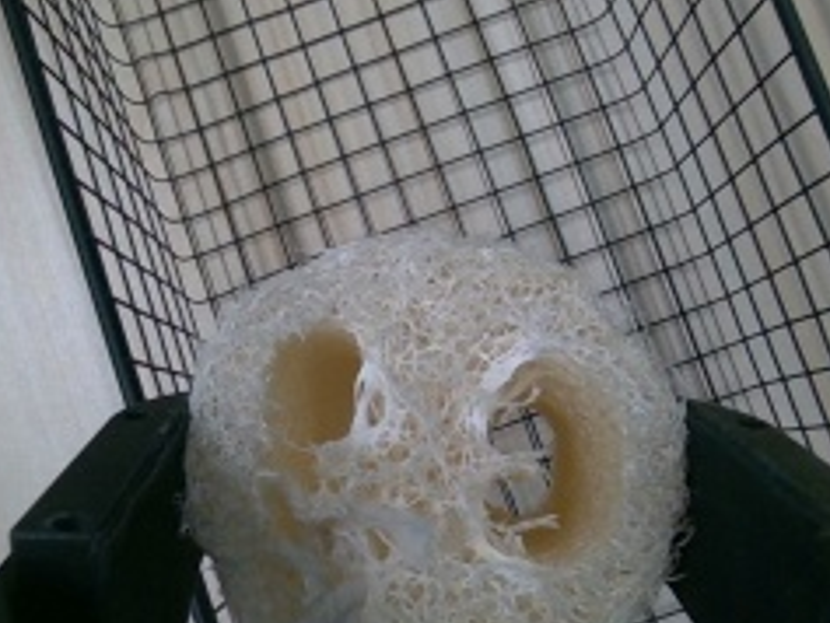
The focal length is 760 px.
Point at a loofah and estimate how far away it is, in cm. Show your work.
Position in the image: (415, 596)
Edge pixels: (209, 550), (671, 396)
Size in the image = √((671 − 209)² + (550 − 396)²) = 487 px
True size ≈ 5.6 cm
Depth = focal length × true size ÷ size in the image = 760 × 5.6 ÷ 487 = 8.7 cm
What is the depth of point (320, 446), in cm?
8.5
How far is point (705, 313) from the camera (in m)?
0.22
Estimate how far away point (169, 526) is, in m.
0.09
